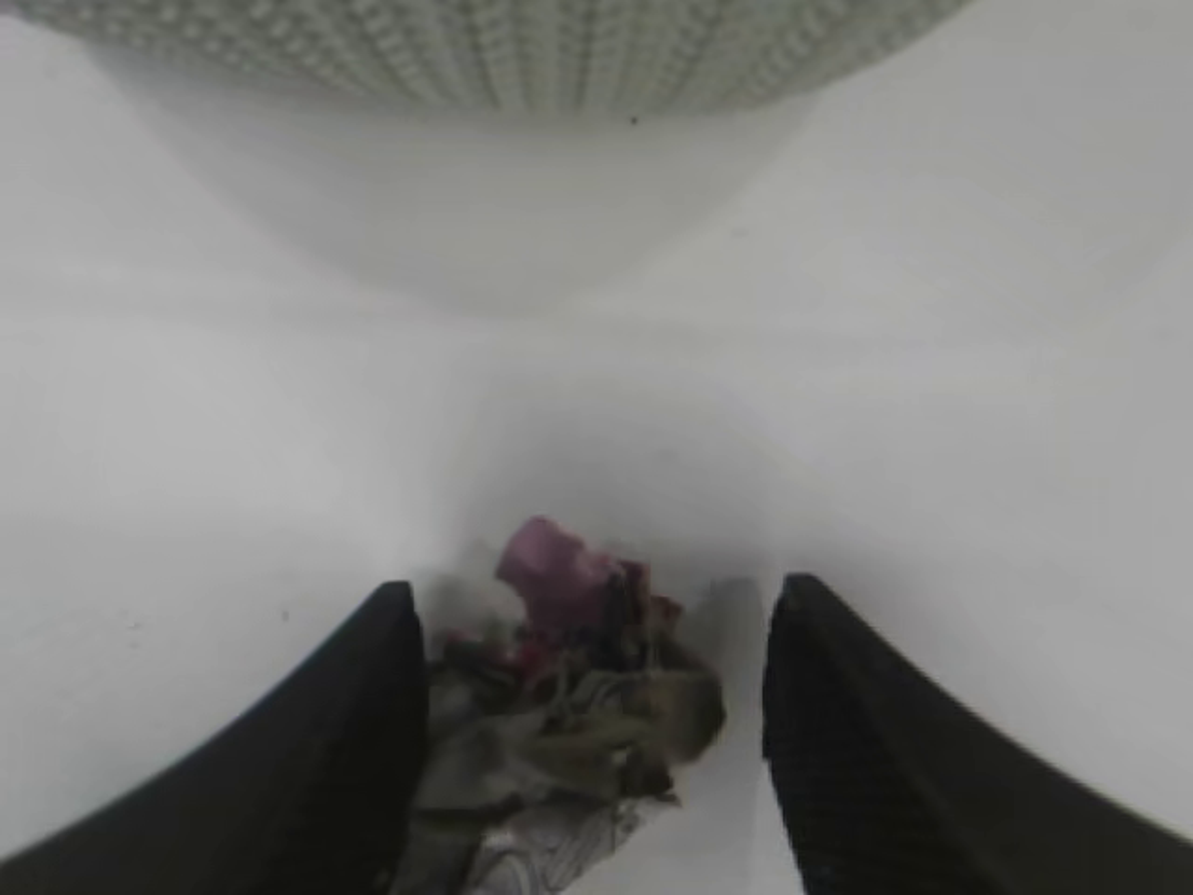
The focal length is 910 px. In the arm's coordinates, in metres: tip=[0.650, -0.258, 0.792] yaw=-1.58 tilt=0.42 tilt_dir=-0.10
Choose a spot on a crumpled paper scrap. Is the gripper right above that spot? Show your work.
Crumpled paper scrap: at (558, 718)
Going straight down, the gripper lands at: (591, 602)
Error right in the picture ≈ -0.005 m
Error up in the picture ≈ -0.012 m
Picture right, in the arm's axes = (cos(yaw), sin(yaw)) = (cos(-1.58), sin(-1.58)) = (-0.009, -1.000)
Picture up, in the arm's axes = (-sin(yaw), cos(yaw)) = (1.000, -0.009)
Move = error right × picture right + error up × picture up = -0.005 × (-0.009, -1.000) + (-0.012) × (1.000, -0.009) = (-0.012, 0.005) m
New position = tip + move = (0.650, -0.258) + (-0.012, 0.005) = (0.638, -0.253) m
Length of the move = √((-0.012)² + 0.005²) = 0.013 m
Lined up (within 0.02 m)? 0.013 < 0.02, so yes
